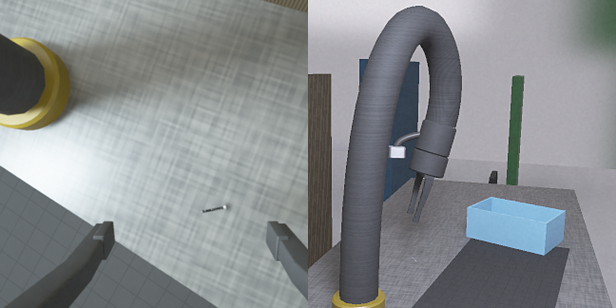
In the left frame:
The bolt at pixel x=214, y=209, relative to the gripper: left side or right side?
Right.
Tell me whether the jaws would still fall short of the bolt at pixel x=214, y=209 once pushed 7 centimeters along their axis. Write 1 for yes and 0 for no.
1
